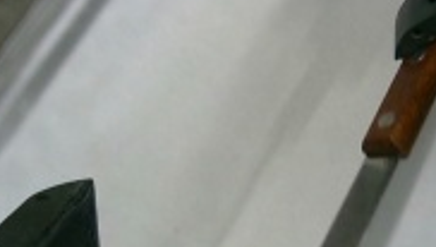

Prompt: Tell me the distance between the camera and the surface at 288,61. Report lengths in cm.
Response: 22.8

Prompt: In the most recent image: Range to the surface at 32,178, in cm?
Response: 20.5

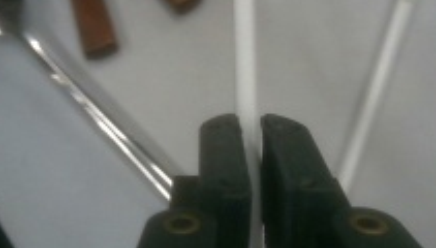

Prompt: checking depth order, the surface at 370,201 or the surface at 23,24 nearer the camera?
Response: surface at 370,201

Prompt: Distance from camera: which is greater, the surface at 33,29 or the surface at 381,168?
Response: surface at 33,29

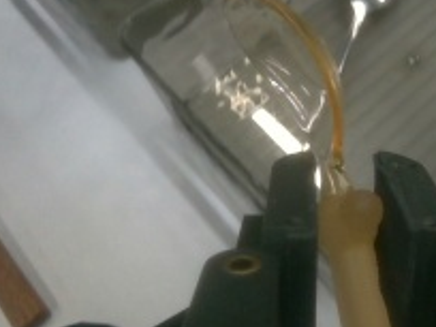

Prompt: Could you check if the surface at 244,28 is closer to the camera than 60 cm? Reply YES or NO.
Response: YES

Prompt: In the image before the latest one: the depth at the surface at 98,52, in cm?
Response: 20.0

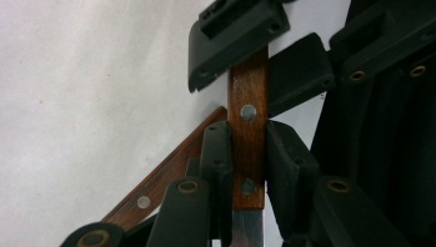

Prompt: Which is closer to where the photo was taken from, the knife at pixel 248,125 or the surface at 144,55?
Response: knife at pixel 248,125

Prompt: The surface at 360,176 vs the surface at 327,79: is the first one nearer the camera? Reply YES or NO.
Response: NO

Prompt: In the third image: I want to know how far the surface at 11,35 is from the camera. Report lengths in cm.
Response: 33.1

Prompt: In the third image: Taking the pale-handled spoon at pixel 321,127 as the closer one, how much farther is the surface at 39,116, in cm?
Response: 4.6

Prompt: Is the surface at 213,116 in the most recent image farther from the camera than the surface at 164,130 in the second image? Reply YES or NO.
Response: NO

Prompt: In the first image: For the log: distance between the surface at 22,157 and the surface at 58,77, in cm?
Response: 3.6

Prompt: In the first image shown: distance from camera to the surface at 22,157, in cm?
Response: 20.8

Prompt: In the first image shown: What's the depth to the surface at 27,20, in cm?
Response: 23.0

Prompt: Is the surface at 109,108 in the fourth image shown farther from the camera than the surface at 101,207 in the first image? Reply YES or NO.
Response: NO

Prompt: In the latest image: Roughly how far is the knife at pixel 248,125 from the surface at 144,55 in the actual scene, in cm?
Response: 7.8

